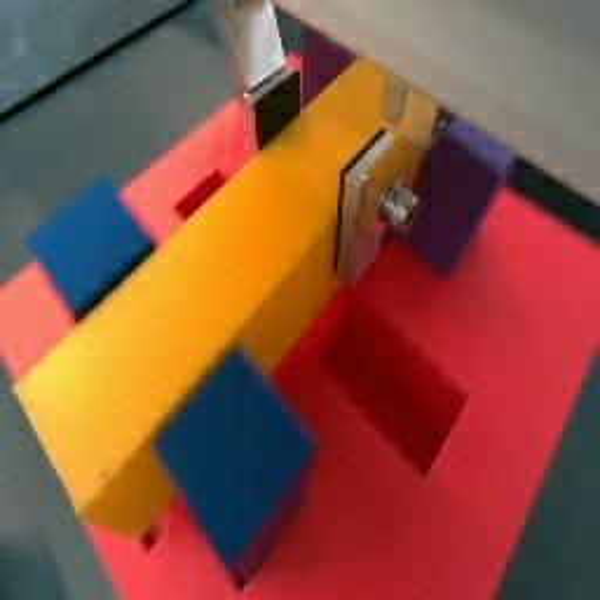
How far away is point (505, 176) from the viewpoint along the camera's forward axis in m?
0.145

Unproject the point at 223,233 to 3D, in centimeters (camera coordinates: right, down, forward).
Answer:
(-2.2, -1.6, 11.6)

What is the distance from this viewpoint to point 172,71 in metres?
0.364

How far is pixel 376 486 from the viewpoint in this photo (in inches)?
5.41

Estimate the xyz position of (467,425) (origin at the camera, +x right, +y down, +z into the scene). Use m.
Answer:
(0.070, 0.038, 0.146)

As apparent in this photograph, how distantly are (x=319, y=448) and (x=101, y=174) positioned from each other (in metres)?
0.262

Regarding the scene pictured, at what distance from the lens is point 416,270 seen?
0.181 metres

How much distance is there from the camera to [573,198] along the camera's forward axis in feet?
0.766

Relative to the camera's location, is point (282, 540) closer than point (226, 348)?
No

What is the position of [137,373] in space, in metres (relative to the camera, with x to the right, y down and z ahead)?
(-0.041, 0.015, 0.096)

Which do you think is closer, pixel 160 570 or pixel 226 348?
pixel 226 348

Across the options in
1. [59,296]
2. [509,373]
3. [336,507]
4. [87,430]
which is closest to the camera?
[87,430]

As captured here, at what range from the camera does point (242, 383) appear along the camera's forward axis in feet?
0.322

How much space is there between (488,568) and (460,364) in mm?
59

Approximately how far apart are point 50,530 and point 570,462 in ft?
0.890

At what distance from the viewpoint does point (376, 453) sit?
0.143 metres

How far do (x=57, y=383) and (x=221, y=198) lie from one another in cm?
6.3

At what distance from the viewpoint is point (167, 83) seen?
0.356 metres

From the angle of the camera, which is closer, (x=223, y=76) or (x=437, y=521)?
(x=437, y=521)

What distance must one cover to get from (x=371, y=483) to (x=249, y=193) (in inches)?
3.62

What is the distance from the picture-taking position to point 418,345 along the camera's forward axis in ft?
0.534

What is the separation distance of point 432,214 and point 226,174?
118 millimetres

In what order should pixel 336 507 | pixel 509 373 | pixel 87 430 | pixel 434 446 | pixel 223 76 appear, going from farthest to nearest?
pixel 223 76, pixel 434 446, pixel 509 373, pixel 336 507, pixel 87 430
